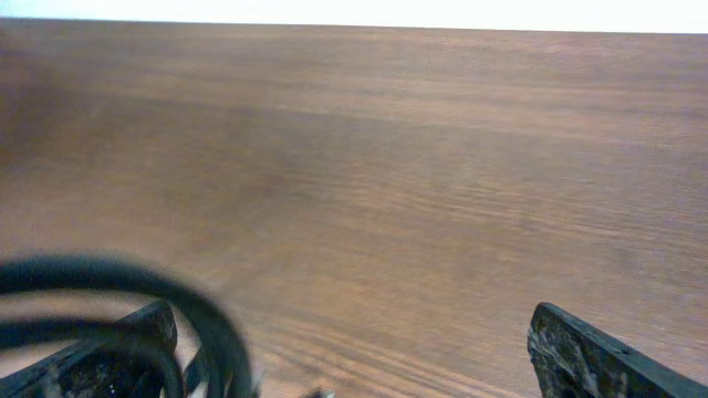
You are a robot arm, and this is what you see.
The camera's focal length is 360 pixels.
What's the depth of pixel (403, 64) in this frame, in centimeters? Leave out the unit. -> 43.6
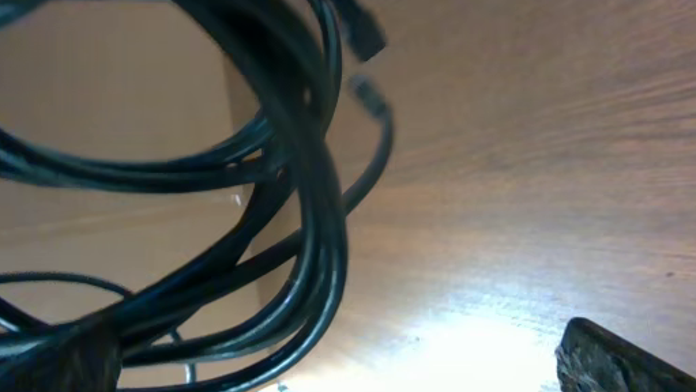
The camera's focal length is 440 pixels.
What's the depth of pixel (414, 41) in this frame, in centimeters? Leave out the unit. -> 42.8
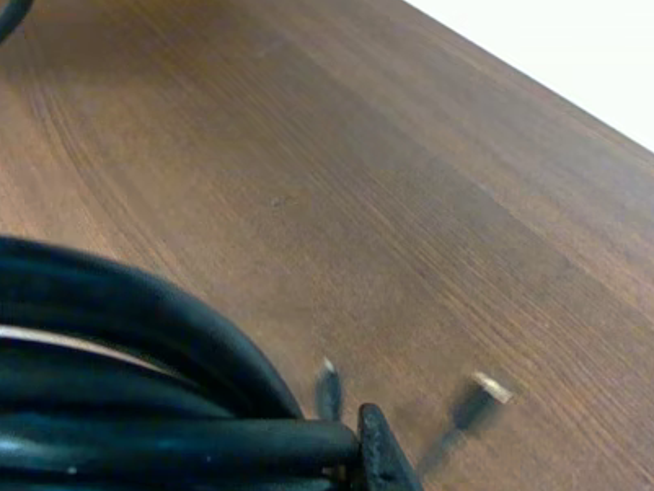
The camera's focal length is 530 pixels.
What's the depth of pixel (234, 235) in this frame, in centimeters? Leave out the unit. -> 44.8
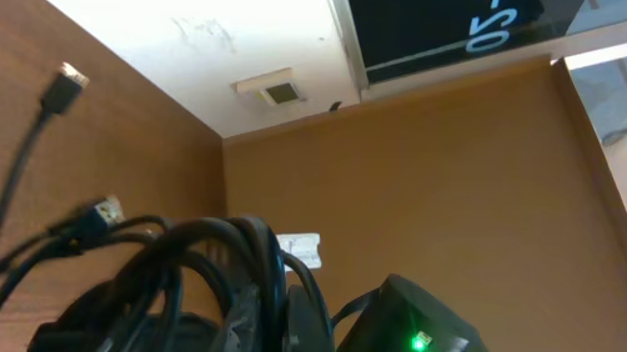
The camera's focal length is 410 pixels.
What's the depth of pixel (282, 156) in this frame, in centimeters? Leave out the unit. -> 99.8
